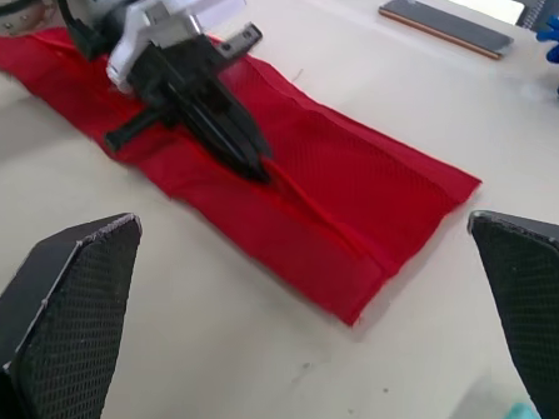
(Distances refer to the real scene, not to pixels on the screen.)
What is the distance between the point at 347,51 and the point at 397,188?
0.739 ft

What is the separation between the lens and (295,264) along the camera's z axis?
0.868ft

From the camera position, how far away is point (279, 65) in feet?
1.476

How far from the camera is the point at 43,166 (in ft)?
0.976

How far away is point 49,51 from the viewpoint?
0.376 m

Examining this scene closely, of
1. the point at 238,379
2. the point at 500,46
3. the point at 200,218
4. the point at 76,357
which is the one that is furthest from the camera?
the point at 500,46

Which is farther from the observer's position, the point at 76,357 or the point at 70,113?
the point at 70,113

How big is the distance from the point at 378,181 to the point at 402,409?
15.6cm

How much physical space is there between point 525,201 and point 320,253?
0.588 feet

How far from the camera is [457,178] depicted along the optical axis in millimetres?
358

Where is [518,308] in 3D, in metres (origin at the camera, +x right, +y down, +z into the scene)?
(0.042, 0.017, 0.087)

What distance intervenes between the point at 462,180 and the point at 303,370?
20.0cm

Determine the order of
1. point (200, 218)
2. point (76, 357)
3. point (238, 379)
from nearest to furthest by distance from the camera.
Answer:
1. point (76, 357)
2. point (238, 379)
3. point (200, 218)

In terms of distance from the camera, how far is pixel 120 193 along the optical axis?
29.0 cm

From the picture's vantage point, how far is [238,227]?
27.7 centimetres

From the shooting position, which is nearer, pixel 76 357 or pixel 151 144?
pixel 76 357

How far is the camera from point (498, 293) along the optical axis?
9.4 cm

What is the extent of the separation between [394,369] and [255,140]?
16.0 centimetres

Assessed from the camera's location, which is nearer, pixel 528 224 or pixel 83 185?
pixel 528 224

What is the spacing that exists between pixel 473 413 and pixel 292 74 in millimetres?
314

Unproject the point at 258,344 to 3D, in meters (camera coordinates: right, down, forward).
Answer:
(-0.010, 0.064, 0.233)

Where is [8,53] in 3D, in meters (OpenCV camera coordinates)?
(-0.218, -0.125, 0.376)

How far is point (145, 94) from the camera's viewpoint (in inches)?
11.79
